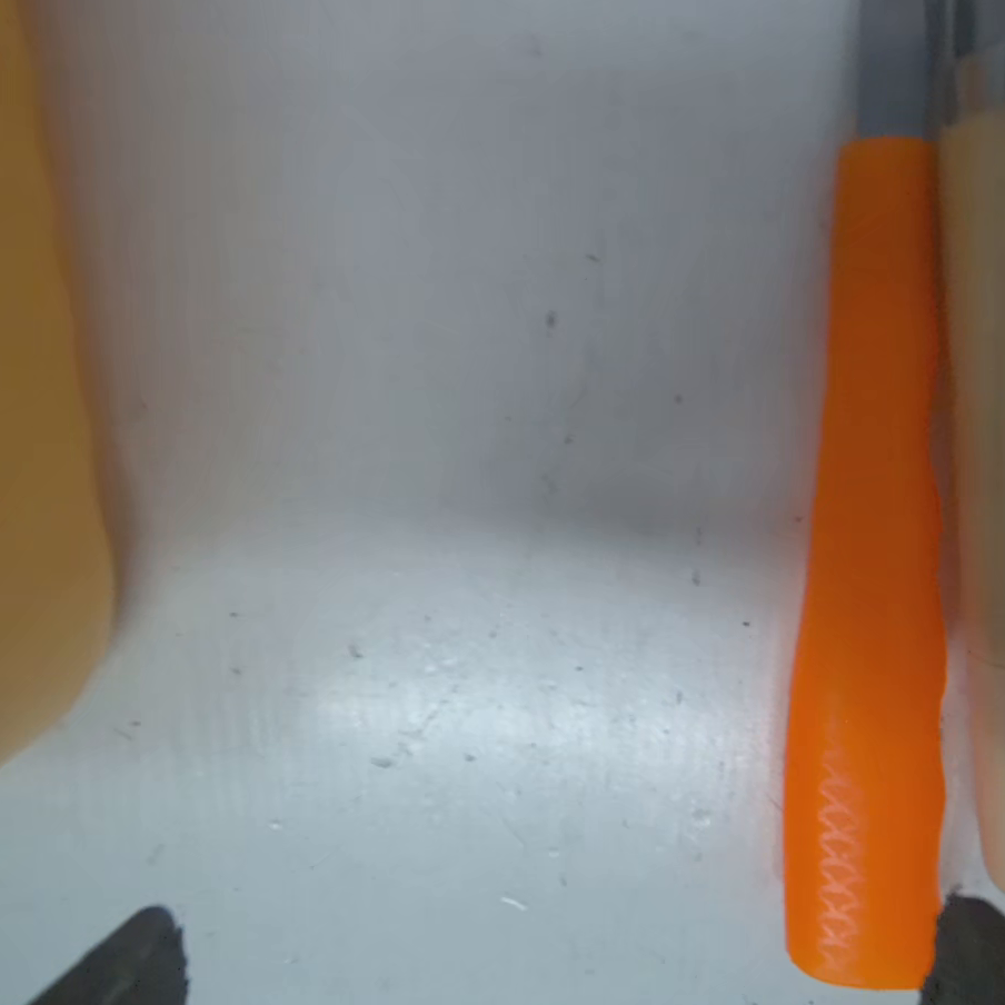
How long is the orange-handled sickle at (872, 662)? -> 13.8 centimetres
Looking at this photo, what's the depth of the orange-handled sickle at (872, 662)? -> 13.0 centimetres
